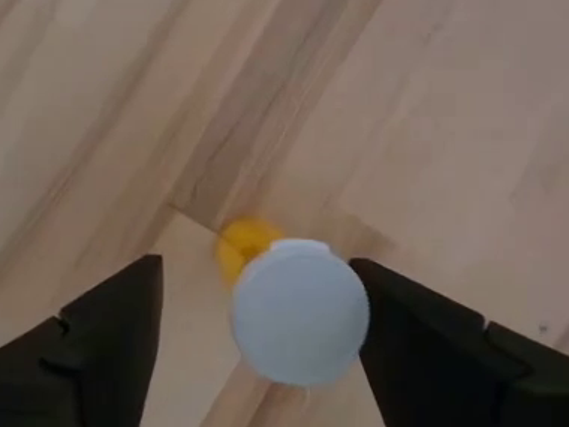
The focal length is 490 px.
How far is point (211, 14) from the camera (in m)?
0.14
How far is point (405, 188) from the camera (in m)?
0.15
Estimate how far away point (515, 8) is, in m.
0.15
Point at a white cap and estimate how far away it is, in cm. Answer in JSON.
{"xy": [300, 300], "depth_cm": 8.9}
